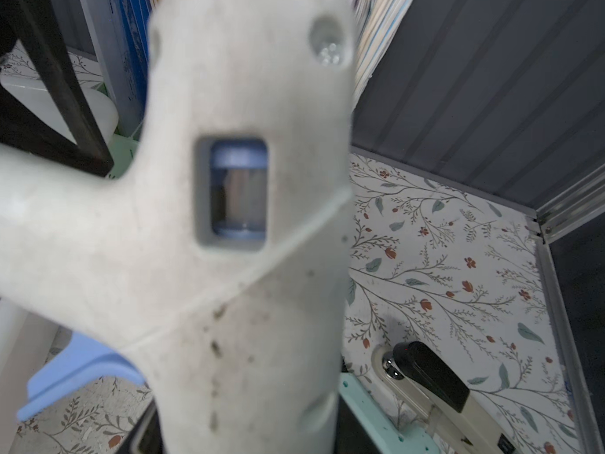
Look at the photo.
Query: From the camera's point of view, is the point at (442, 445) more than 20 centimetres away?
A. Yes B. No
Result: A.
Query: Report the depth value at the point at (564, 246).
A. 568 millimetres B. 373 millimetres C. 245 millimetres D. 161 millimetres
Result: A.
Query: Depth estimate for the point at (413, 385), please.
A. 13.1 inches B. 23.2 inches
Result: A.
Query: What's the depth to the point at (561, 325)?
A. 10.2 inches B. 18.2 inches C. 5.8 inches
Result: B.
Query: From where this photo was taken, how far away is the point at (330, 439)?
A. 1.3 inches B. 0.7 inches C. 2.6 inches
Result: C.
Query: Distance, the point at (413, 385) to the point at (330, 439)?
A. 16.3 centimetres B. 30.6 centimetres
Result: B.
